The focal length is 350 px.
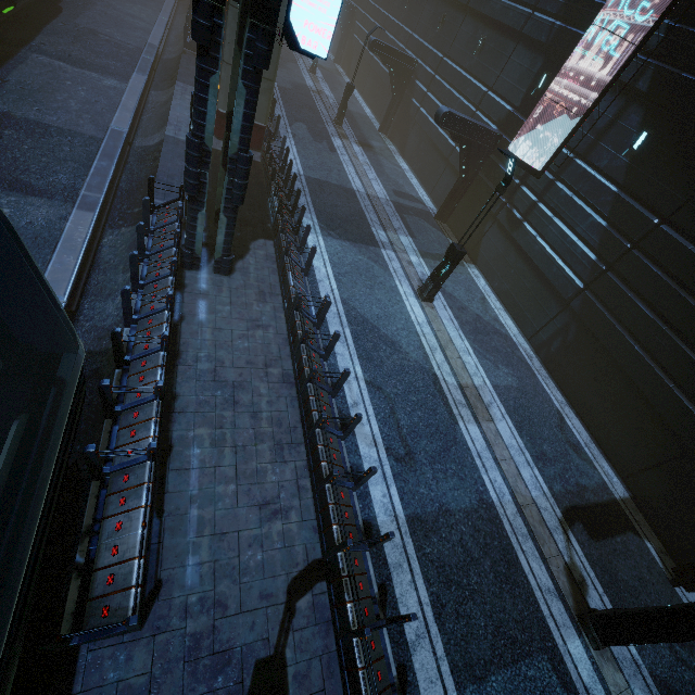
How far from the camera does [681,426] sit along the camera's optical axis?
1016cm

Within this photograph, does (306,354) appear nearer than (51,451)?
No

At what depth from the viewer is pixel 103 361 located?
8.16m

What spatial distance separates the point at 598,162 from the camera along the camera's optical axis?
13.0m

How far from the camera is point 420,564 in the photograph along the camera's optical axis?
7.37 metres

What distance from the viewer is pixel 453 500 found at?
8.66 m

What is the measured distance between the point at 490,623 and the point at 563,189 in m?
14.9

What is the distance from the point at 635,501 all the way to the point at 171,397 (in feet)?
46.6

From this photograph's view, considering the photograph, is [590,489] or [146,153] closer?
[590,489]

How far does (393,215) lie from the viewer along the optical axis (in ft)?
59.7

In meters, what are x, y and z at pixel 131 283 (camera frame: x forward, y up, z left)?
(8.71, 1.59, 5.40)

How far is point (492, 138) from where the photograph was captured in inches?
663

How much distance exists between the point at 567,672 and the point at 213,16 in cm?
1434

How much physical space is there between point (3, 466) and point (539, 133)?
1962cm

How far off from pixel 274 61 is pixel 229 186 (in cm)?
976

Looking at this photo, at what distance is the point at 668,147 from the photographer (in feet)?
36.3

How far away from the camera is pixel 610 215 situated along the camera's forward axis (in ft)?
40.2

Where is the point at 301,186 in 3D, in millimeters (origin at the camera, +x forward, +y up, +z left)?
(16312, 7570, 2167)

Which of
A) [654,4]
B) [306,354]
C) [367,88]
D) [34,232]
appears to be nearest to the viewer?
[306,354]

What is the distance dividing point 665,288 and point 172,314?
1422cm

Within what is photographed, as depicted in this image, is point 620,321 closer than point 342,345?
No

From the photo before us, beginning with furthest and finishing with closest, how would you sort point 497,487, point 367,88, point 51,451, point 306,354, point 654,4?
point 367,88 > point 654,4 > point 497,487 > point 306,354 > point 51,451

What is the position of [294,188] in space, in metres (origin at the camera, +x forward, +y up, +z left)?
(15.94, 7.30, 2.42)
